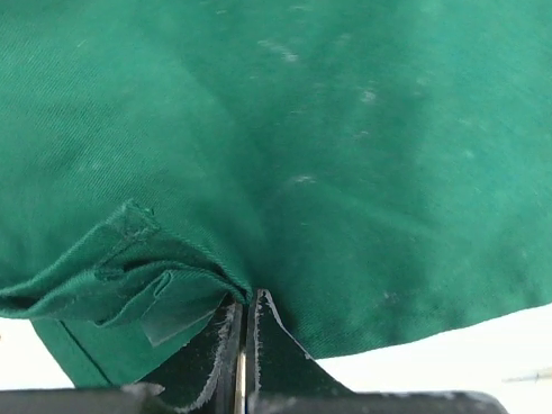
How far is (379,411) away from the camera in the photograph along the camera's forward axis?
0.032 m

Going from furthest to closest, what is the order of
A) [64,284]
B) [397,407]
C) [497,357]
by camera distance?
[497,357] → [64,284] → [397,407]

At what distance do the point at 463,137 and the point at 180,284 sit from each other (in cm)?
11.9

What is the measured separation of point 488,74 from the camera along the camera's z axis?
0.562 ft

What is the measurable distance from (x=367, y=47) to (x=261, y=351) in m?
0.121

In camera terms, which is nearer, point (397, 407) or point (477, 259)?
point (397, 407)

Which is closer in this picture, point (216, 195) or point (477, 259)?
point (216, 195)

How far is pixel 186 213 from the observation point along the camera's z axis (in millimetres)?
144

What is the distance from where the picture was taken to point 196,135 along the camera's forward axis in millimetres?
149

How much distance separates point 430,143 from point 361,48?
1.71 inches

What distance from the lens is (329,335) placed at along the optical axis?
15.4 centimetres

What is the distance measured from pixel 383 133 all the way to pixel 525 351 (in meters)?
0.124

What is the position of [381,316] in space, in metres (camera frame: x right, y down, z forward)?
(0.039, 0.040, 0.160)

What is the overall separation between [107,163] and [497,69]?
5.87 inches

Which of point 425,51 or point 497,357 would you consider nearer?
point 425,51

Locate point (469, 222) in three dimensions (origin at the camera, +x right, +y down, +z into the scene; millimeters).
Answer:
(75, 6, 169)

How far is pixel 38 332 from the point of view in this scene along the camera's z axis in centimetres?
15.2

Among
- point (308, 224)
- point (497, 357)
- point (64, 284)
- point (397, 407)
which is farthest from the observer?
point (497, 357)

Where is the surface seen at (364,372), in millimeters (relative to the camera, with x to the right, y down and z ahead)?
(39, 72, 189)

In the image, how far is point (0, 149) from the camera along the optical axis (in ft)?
0.453

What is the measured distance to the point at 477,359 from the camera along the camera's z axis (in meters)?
0.194

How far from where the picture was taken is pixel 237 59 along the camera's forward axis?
0.155 meters

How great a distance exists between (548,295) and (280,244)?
0.119 metres
